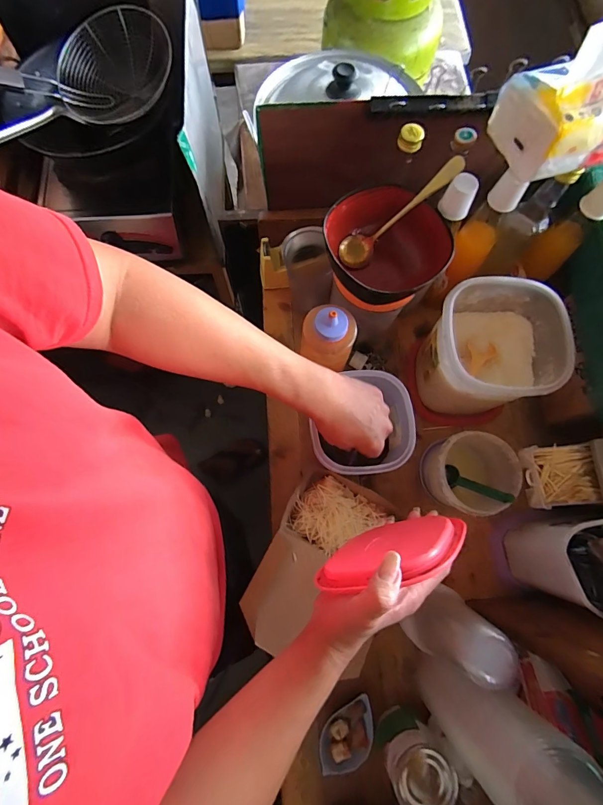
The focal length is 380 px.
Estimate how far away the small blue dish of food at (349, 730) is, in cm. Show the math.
Edges: (351, 700), (351, 773)
Physical size across the line of sight ~ 10.0 cm
Apparent size = 773 - 700 = 73 px
Distance = focal length * physical size / apparent size = 380 * 10.0 / 73 = 52.1 cm
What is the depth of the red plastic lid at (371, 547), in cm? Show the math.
Edges: (317, 573), (464, 539)
Physical size across the line of sight ~ 14.2 cm
Apparent size = sqrt((464 - 317)**2 + (573 - 539)**2) = 151 px
Distance = focal length * physical size / apparent size = 380 * 14.2 / 151 = 35.7 cm
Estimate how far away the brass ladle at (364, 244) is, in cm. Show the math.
Edges: (343, 265), (458, 155)
Physical size across the line of sight ~ 20.6 cm
Apparent size = sqrt((458 - 343)**2 + (265 - 155)**2) = 159 px
Distance = focal length * physical size / apparent size = 380 * 20.6 / 159 = 49.2 cm
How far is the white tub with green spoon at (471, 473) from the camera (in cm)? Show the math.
Edges: (420, 473), (522, 473)
Physical size across the line of sight ~ 16.2 cm
Apparent size = 522 - 420 = 102 px
Distance = focal length * physical size / apparent size = 380 * 16.2 / 102 = 60.4 cm
